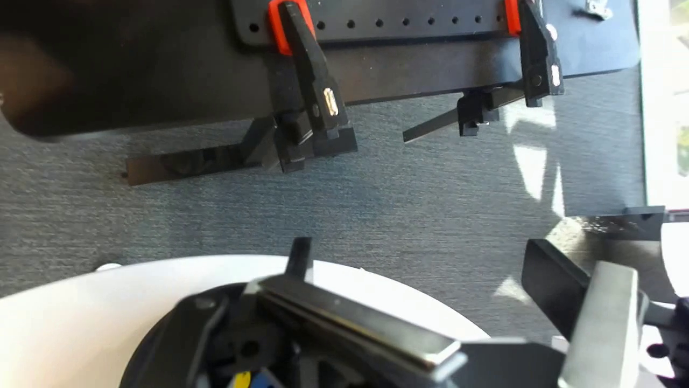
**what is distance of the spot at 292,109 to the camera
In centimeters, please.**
29.6cm.

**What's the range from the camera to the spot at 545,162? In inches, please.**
58.2in.

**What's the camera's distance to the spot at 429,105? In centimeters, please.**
130.4cm.

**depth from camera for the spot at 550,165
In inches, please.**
58.5in.

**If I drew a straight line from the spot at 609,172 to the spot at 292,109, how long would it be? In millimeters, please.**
1711mm.

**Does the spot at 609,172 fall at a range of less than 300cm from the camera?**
Yes.

